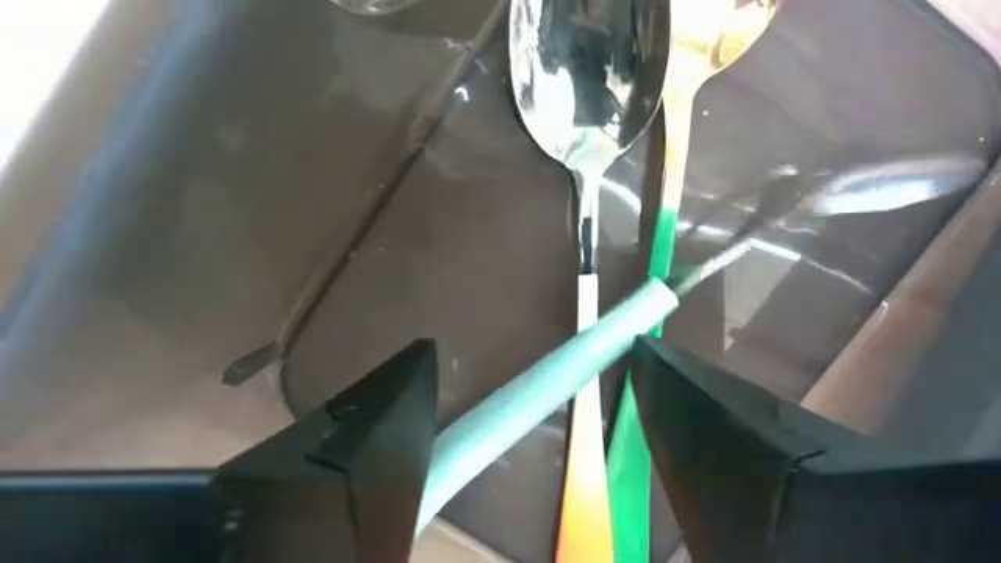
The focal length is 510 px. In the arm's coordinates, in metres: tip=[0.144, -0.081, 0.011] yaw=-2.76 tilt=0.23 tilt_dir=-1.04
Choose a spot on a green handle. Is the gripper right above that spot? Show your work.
Green handle: at (629, 466)
Going straight down, the gripper lands at: (542, 351)
Gap right in the image ≈ 0.023 m
Gap up in the image ≈ -0.033 m
Image right, in the arm's axes = (cos(yaw), sin(yaw)) = (cos(-2.76), sin(-2.76)) = (-0.928, -0.372)
Image up, in the arm's axes = (-sin(yaw), cos(yaw)) = (0.372, -0.928)
Move = gap right × image right + gap up × image up = 0.023 × (-0.928, -0.372) + (-0.033) × (0.372, -0.928) = (-0.034, 0.022) m
Goal = tip + move = (0.144, -0.081) + (-0.034, 0.022) = (0.110, -0.059) m
Length of the move = √((-0.034)² + 0.022²) = 0.040 m
Lined up (within 0.02 m)? 0.040 ≥ 0.02, so no
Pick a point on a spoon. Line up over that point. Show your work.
Spoon: at (587, 71)
Going straight down, the gripper lands at: (542, 351)
Gap right in the image ≈ 0.008 m
Gap up in the image ≈ 0.063 m
Image right, in the arm's axes = (cos(yaw), sin(yaw)) = (cos(-2.76), sin(-2.76)) = (-0.928, -0.372)
Image up, in the arm's axes = (-sin(yaw), cos(yaw)) = (0.372, -0.928)
Move = gap right × image right + gap up × image up = 0.008 × (-0.928, -0.372) + 0.063 × (0.372, -0.928) = (0.016, -0.061) m
Goal = tip + move = (0.144, -0.081) + (0.016, -0.061) = (0.160, -0.142) m
Length of the move = √(0.016² + (-0.061)²) = 0.063 m
Lined up before the move (within 0.02 m)? 0.063 ≥ 0.02, so no
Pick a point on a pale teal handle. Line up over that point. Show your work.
Pale teal handle: at (546, 376)
Going straight down, the gripper lands at: (542, 351)
Gap right in the image ≈ 0.000 m
Gap up in the image ≈ -0.004 m
Image right, in the arm's axes = (cos(yaw), sin(yaw)) = (cos(-2.76), sin(-2.76)) = (-0.928, -0.372)
Image up, in the arm's axes = (-sin(yaw), cos(yaw)) = (0.372, -0.928)
Move = gap right × image right + gap up × image up = 0.000 × (-0.928, -0.372) + (-0.004) × (0.372, -0.928) = (-0.001, 0.004) m
Goal = tip + move = (0.144, -0.081) + (-0.001, 0.004) = (0.143, -0.077) m
Length of the move = √((-0.001)² + 0.004²) = 0.004 m
Lined up before the move (within 0.02 m)? 0.004 < 0.02, so yes
